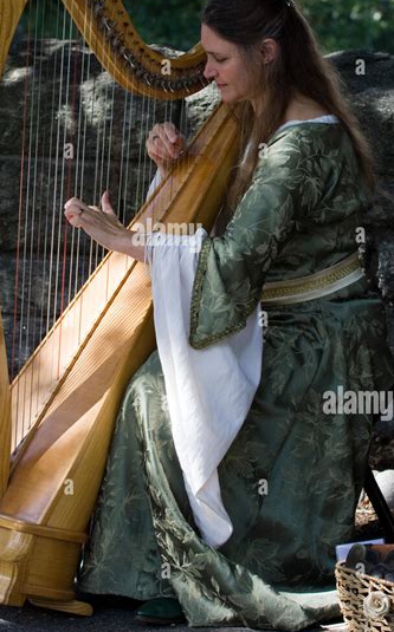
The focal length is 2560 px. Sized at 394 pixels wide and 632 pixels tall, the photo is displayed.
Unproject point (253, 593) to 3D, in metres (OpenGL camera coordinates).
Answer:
(0.13, -0.61, -5.68)

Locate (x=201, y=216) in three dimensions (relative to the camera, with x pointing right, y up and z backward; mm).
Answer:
(12, 248, -6389)

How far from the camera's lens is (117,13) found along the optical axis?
5.87 m

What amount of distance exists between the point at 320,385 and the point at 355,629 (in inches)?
36.7

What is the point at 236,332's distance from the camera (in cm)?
578

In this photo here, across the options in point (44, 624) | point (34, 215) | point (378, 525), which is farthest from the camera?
point (34, 215)

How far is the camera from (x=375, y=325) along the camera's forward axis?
621cm

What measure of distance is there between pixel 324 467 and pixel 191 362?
0.51m

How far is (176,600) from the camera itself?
5791 millimetres

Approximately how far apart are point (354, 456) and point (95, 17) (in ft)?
4.08

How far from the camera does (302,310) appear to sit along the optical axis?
6.09m

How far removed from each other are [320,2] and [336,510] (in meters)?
24.1

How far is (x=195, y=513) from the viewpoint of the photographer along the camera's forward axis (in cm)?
584

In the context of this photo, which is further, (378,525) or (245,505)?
(378,525)

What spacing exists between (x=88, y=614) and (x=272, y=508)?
0.53 m

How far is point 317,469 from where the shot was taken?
6054 millimetres

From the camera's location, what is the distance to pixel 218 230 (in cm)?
651

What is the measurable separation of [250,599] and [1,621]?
1.80 ft

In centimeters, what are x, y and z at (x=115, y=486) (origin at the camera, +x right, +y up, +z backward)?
(-19, -39, -583)

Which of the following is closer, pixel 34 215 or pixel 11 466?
pixel 11 466

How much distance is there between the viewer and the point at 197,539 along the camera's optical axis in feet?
18.8

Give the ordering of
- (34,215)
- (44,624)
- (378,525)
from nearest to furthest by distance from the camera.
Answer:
(44,624)
(378,525)
(34,215)

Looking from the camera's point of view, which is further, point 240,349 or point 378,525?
point 378,525
